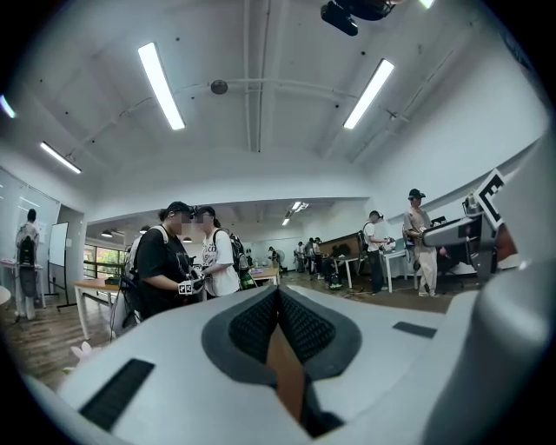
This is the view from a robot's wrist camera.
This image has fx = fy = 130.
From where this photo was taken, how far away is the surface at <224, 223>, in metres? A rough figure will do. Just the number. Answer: 5.18
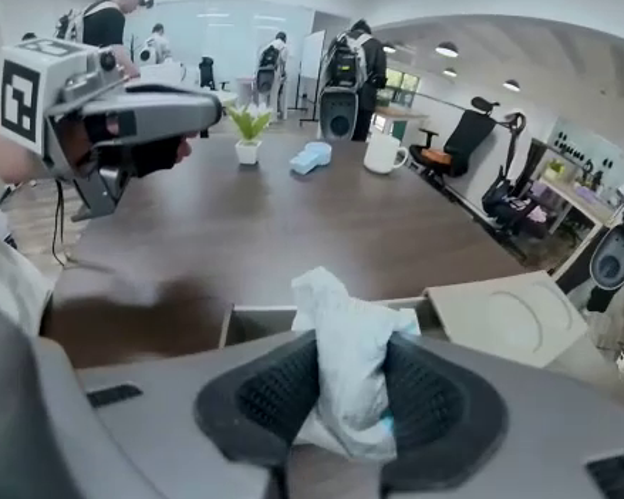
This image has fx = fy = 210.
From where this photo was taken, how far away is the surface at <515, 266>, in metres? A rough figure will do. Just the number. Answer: 0.31
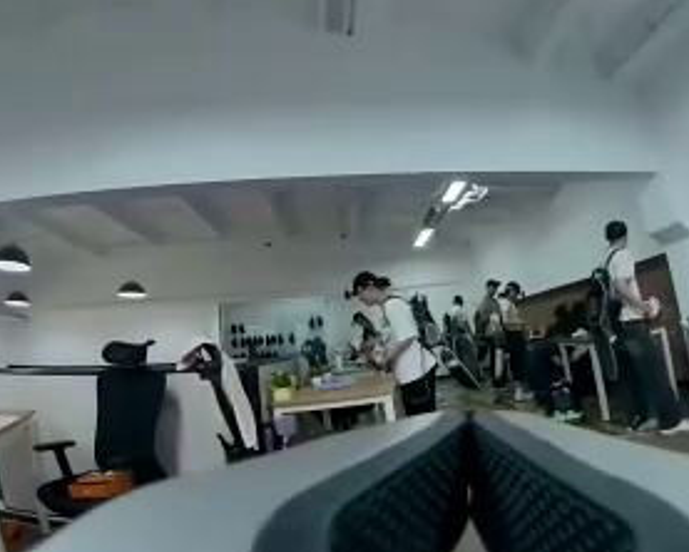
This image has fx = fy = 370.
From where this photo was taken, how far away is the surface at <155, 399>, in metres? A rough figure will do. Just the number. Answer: 2.02
